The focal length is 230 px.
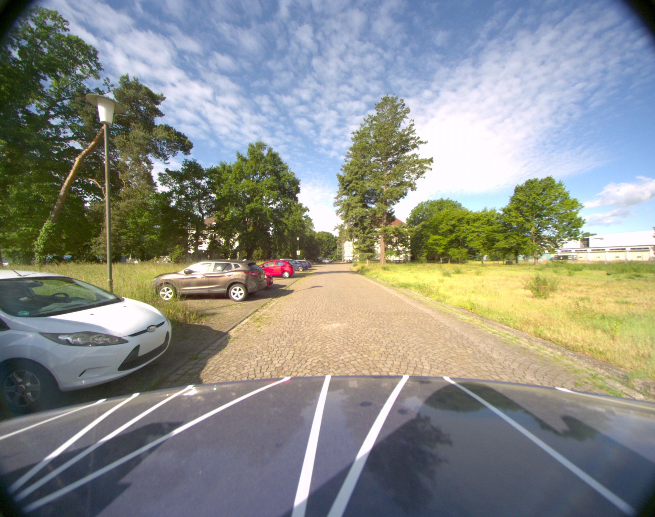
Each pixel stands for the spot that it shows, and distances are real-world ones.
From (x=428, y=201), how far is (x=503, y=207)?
104ft

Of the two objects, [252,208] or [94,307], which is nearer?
[94,307]

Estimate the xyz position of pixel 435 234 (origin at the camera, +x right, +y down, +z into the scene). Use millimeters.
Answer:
(21749, -5460, 47083)

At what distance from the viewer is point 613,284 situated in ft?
39.6

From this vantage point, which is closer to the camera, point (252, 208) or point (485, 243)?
point (485, 243)

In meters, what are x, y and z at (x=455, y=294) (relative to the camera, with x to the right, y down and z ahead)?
(4.93, 1.32, 8.96)

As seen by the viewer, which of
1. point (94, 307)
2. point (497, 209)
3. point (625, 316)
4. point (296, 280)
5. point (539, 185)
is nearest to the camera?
point (94, 307)

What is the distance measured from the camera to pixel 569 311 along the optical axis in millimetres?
6693

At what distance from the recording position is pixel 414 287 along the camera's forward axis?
1123 cm

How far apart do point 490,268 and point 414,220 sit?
3952 cm

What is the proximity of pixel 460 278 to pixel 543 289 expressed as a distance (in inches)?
381

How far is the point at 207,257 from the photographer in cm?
4571

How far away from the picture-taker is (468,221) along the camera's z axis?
43049 millimetres

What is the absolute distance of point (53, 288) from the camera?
3.59 m

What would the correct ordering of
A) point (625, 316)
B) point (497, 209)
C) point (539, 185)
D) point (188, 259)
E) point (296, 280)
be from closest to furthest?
point (625, 316)
point (296, 280)
point (539, 185)
point (497, 209)
point (188, 259)

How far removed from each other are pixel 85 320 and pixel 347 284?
39.8 ft

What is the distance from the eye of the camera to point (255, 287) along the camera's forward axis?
28.9 feet

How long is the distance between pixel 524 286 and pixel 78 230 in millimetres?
38648

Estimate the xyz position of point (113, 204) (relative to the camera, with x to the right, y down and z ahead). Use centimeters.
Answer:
(-2156, -571, 2304)

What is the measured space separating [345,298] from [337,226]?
37.6m

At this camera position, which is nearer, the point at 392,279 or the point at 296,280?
the point at 392,279

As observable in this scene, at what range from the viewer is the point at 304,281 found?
663 inches

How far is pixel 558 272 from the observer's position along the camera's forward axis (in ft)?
63.4
